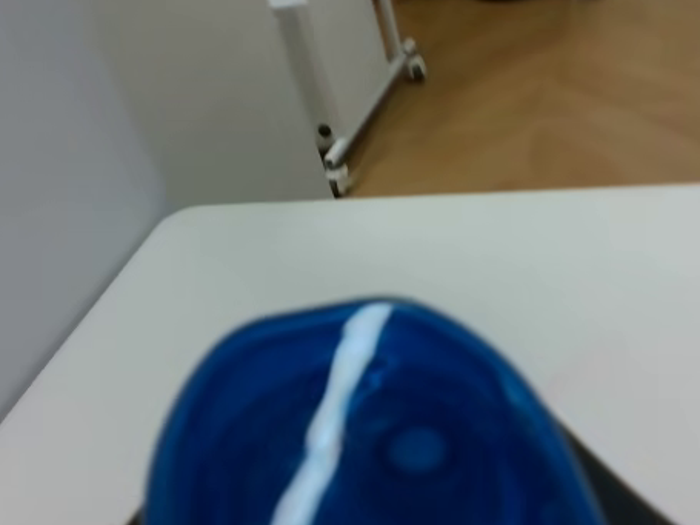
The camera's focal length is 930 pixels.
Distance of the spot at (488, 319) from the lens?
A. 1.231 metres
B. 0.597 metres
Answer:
B.
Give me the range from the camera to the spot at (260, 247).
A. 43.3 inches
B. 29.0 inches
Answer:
B.
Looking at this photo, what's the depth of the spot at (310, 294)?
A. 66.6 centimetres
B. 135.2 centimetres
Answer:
A.
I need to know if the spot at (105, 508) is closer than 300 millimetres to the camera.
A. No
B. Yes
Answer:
A.
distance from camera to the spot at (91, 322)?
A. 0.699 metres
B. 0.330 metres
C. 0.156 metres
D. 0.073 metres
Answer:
A.
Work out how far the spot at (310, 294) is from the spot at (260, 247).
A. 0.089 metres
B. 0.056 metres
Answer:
A.
